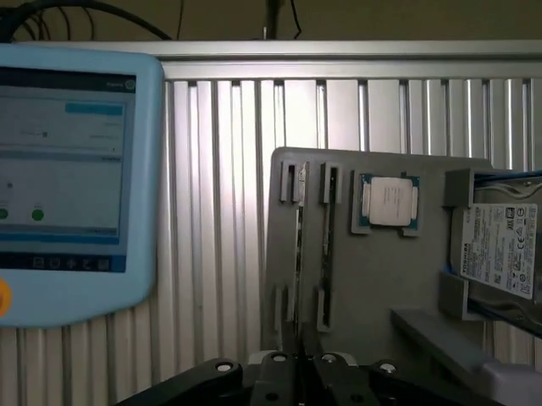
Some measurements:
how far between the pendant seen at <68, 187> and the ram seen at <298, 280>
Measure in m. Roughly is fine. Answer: It comes to 0.21 metres.
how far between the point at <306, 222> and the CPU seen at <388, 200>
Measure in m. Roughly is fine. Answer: It comes to 0.07 metres.
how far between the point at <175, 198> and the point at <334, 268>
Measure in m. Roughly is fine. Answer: It comes to 0.16 metres.
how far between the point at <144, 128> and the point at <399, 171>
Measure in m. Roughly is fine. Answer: It comes to 0.23 metres.
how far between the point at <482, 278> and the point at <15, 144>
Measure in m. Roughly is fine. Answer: It comes to 0.39 metres.
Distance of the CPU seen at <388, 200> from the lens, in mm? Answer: It's about 294 millimetres away.
